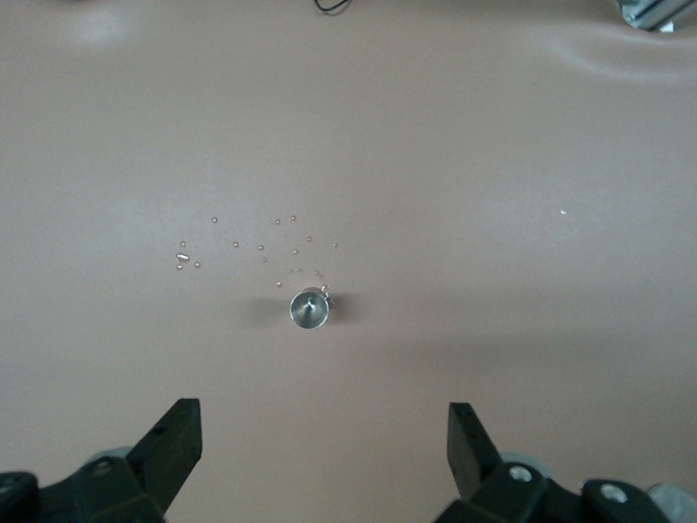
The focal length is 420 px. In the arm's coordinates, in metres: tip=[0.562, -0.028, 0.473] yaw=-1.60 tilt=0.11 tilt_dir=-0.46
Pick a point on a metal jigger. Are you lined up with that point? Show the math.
Metal jigger: at (309, 308)
Going straight down, the gripper lands at: (331, 312)
Offset right in the image ≈ -0.025 m
Offset up in the image ≈ 0.014 m
Image right, in the arm's axes = (cos(yaw), sin(yaw)) = (cos(-1.60), sin(-1.60)) = (-0.029, -1.000)
Image up, in the arm's axes = (-sin(yaw), cos(yaw)) = (1.000, -0.029)
Move = offset right × image right + offset up × image up = -0.025 × (-0.029, -1.000) + 0.014 × (1.000, -0.029) = (0.015, 0.025) m
Goal = tip + move = (0.562, -0.028) + (0.015, 0.025) = (0.577, -0.003) m
Length of the move = √(0.015² + 0.025²) = 0.029 m
Lined up (within 0.02 m)? 0.029 ≥ 0.02, so no
